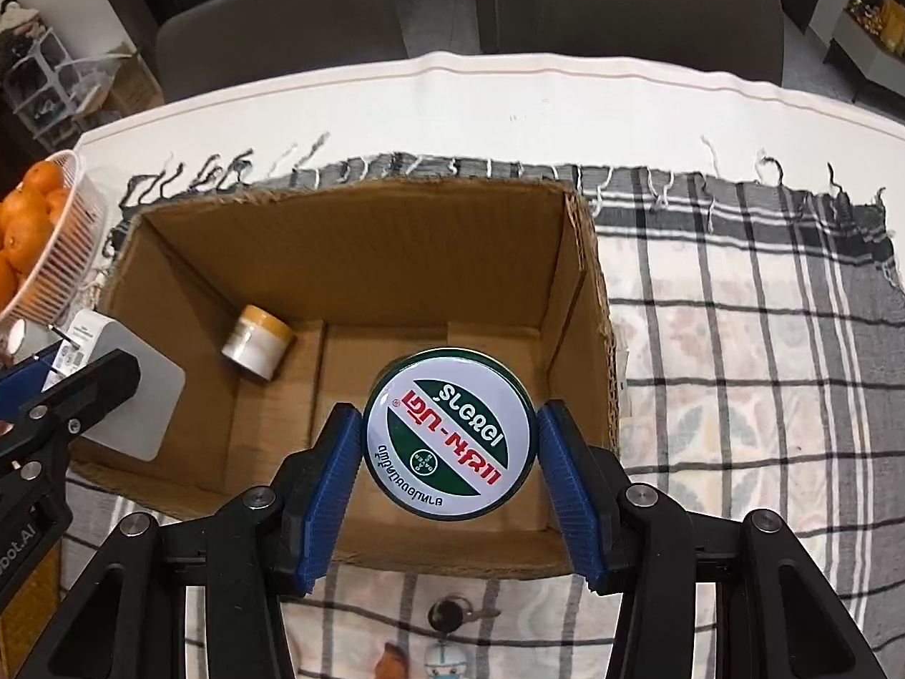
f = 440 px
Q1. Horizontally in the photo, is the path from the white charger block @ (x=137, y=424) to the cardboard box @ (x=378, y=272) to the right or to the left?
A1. Right.

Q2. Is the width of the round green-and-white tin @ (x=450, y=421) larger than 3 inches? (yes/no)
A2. No.

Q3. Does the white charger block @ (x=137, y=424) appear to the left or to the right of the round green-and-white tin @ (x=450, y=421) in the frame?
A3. Left.

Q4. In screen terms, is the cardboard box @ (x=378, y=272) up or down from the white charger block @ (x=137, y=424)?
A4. Up.

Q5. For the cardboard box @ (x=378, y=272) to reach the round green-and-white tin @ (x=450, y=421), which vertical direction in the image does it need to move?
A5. Down.

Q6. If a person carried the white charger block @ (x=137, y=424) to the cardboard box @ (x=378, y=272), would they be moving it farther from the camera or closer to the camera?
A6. Farther.

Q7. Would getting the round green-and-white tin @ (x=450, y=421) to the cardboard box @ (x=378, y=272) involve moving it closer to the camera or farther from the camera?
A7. Farther.

